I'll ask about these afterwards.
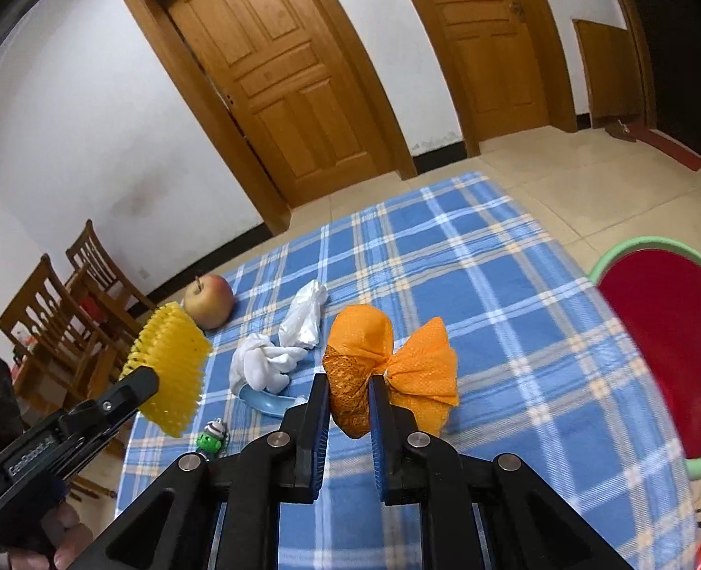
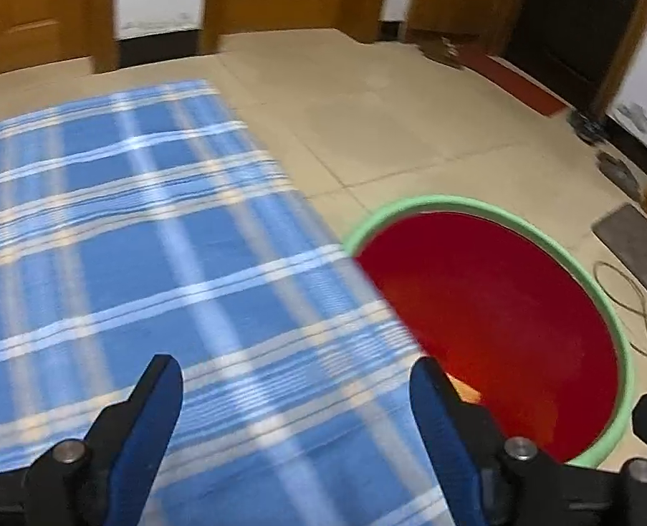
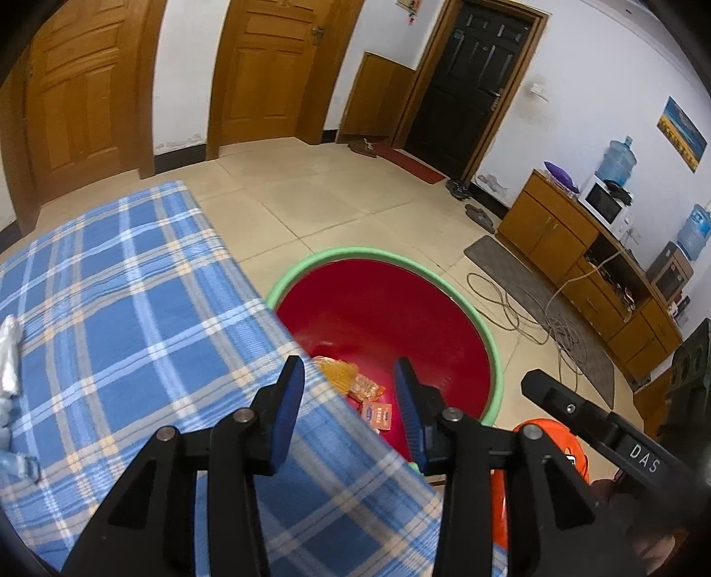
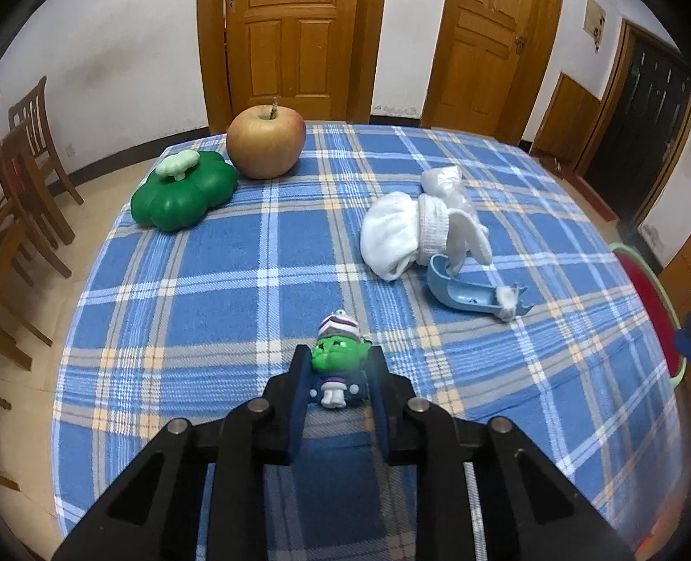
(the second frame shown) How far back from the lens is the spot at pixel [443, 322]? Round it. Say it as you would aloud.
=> forty-six centimetres
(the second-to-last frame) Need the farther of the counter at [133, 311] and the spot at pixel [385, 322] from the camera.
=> the spot at pixel [385, 322]
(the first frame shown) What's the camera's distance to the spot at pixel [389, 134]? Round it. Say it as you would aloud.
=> one hundred fifty-two centimetres
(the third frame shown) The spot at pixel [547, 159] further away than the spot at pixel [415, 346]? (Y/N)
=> Y
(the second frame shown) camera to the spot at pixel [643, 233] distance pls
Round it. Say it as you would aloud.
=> one hundred forty-four centimetres
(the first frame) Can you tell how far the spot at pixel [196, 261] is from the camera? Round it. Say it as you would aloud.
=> one hundred ninety-two centimetres
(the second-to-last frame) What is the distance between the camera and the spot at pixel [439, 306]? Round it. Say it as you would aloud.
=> thirty-three centimetres
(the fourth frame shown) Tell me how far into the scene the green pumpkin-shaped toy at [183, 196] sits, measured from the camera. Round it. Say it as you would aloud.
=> seventeen centimetres
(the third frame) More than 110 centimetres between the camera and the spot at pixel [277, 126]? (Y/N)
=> Y
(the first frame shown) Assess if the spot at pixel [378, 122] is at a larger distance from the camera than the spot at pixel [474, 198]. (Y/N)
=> Y
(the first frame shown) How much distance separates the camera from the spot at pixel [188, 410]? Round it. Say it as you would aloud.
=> sixteen centimetres
